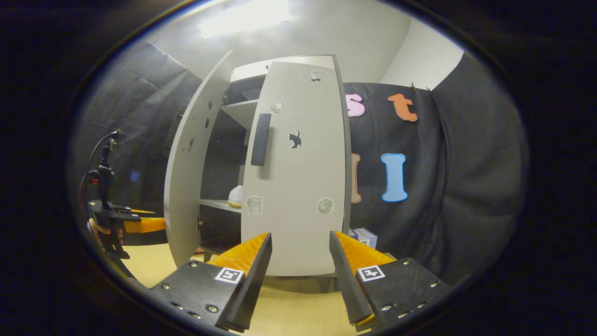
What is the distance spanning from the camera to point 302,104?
0.404 m

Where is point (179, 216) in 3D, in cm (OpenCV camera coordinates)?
(-37.6, 16.1, 33.3)

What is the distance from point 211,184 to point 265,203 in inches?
13.14

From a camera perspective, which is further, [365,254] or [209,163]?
[209,163]

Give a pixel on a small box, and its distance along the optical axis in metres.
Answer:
(364, 234), 0.412 metres

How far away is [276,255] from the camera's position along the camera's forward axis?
1.033ft

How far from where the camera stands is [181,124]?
338 mm

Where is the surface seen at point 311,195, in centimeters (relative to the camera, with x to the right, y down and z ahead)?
(3.0, 6.7, 36.0)

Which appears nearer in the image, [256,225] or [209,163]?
[256,225]

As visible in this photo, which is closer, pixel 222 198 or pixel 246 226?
pixel 246 226

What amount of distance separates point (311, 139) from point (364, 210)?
57.2 centimetres

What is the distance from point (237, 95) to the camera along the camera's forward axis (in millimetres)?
615

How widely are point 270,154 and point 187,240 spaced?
43.5 centimetres

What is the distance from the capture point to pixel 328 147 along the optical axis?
388 millimetres

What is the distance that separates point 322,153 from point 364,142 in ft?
1.808

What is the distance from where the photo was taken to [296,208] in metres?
0.349

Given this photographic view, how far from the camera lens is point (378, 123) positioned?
0.801 metres

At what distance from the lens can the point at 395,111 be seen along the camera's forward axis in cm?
77.5
